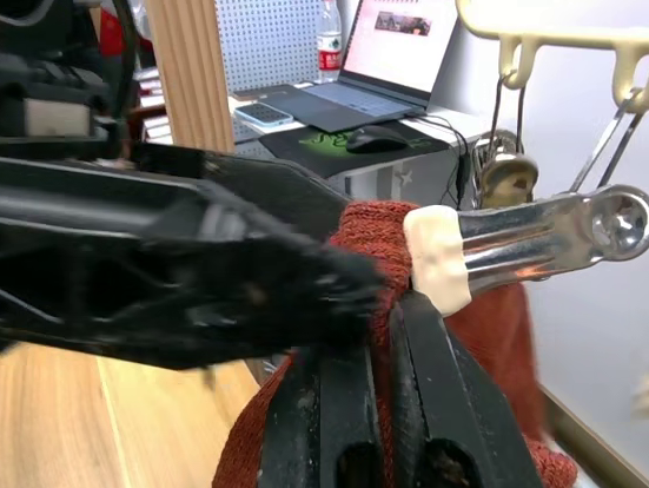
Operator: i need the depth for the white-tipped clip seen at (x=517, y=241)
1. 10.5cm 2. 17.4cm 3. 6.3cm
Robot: 1
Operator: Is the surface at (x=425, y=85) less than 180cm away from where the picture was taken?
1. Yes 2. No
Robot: 1
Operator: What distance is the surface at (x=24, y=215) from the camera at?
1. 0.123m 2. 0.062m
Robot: 2
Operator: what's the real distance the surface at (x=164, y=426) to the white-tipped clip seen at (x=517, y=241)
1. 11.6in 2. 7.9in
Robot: 1
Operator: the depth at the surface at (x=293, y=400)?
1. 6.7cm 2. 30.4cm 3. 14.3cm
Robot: 1
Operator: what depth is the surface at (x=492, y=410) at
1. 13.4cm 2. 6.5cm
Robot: 2
